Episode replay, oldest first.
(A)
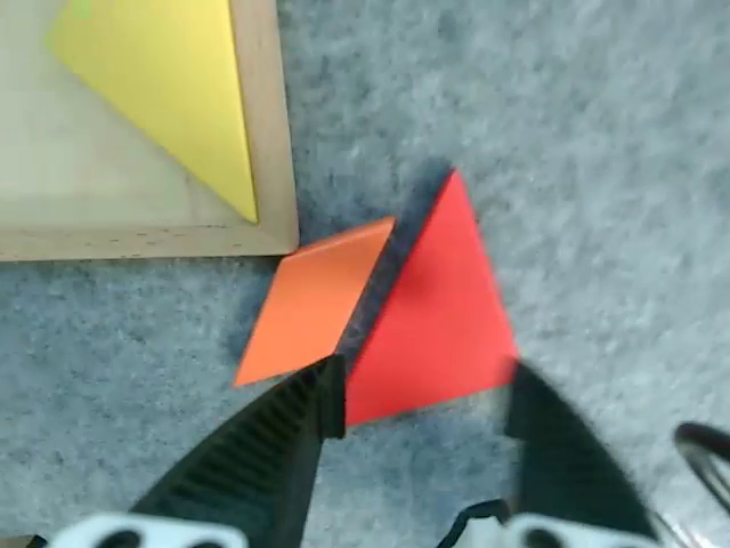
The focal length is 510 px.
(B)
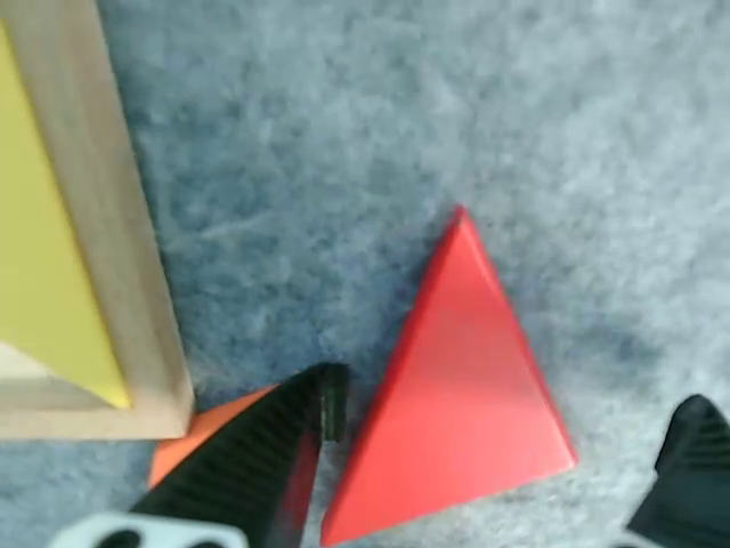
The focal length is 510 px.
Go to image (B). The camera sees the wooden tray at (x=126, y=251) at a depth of 91 mm.
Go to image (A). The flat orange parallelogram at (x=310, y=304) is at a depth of 148 mm.
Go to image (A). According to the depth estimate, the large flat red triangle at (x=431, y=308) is 153 mm from the camera.
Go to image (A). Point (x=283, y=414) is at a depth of 100 mm.
